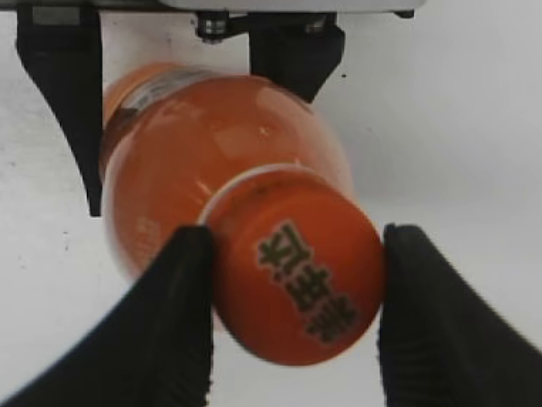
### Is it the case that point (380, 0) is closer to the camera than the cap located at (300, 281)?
No

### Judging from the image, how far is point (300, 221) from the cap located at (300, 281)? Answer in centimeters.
0.9 cm

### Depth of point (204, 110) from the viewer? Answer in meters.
0.151 m

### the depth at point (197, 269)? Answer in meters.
0.103 m

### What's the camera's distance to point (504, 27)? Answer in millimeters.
371 mm

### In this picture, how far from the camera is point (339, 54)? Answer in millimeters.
227 mm

